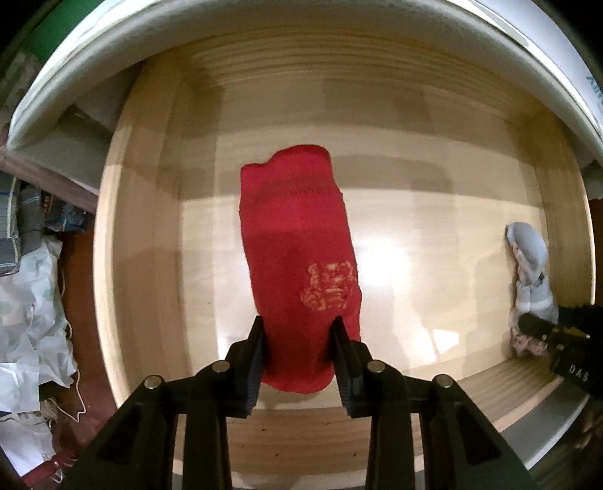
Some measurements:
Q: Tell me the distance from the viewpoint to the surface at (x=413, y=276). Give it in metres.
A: 0.138 metres.
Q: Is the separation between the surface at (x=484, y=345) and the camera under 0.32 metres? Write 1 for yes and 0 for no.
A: 1
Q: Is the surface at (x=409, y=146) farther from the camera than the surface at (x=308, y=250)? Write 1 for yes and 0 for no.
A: 1
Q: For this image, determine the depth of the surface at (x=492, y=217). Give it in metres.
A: 0.135 metres.
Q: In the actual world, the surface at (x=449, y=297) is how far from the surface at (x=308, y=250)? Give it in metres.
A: 0.113 metres.
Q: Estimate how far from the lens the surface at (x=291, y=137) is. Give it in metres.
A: 0.140 metres.
